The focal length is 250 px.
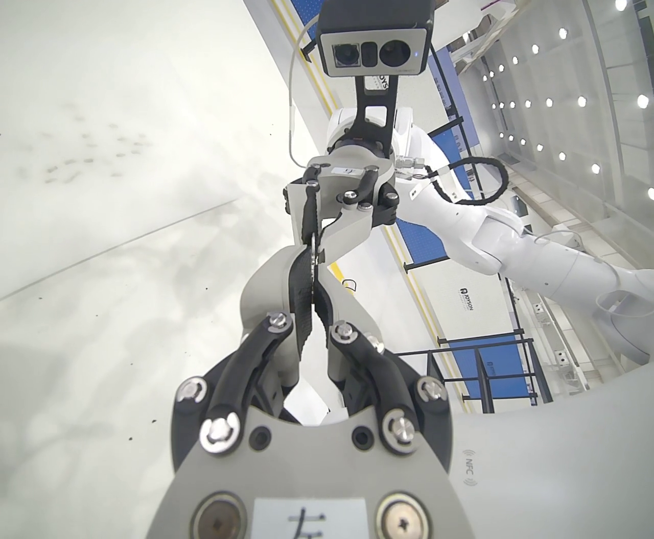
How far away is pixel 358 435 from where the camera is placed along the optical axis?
0.062m

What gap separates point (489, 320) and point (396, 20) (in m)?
4.053

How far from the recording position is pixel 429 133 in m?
2.387

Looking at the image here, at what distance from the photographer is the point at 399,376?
0.073 m

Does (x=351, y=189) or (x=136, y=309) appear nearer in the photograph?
(x=351, y=189)

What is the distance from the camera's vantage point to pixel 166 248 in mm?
246

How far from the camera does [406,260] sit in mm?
3287

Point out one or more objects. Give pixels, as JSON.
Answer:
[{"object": "key", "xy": [314, 260]}]

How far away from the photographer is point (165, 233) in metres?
0.248

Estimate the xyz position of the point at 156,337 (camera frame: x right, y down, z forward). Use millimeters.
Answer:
(-149, 61, 221)

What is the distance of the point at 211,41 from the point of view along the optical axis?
36.7 cm

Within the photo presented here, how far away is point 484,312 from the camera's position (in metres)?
3.299

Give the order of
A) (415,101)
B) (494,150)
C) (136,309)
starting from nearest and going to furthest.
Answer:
(136,309) < (415,101) < (494,150)

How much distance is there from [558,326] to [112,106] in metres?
5.558

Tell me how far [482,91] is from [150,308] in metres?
6.999

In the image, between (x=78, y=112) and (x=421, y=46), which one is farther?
(x=78, y=112)

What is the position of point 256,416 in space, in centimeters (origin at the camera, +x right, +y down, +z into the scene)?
(-1.6, 3.9, 6.5)

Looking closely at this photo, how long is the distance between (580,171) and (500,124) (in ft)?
6.147
